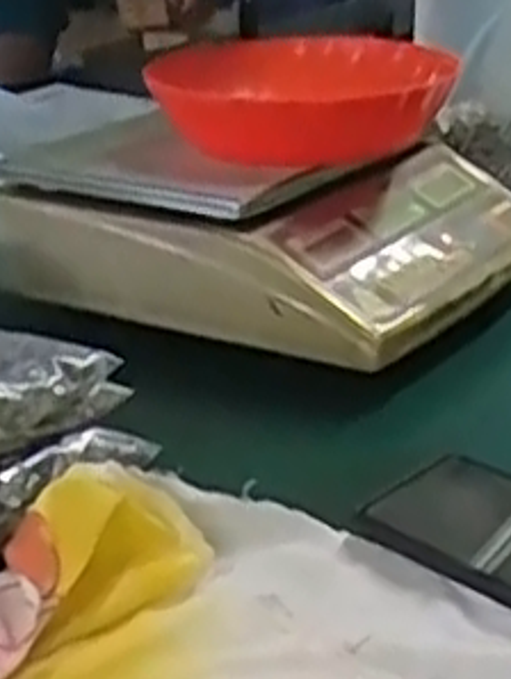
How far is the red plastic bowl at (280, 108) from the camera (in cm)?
90.0
